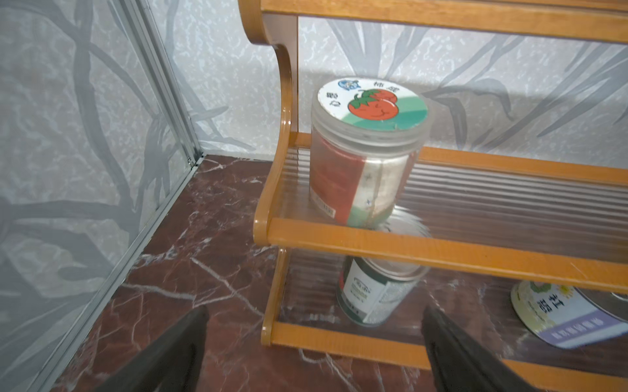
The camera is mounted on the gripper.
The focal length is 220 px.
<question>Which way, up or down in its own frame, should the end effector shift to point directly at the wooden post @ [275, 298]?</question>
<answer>down</answer>
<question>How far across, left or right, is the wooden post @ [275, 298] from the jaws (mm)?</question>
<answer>44 millimeters left</answer>
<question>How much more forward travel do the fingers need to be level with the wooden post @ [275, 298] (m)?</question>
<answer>0.117 meters</answer>
